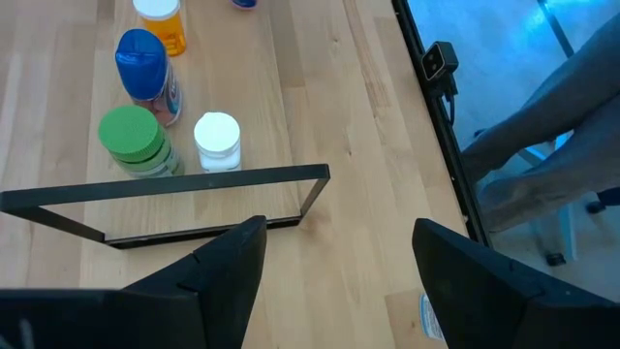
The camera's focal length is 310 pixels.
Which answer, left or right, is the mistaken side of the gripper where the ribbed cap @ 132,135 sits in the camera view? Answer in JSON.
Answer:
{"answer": "right"}
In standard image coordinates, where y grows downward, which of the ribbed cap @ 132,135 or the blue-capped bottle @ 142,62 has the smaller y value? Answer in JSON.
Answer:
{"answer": "the blue-capped bottle"}
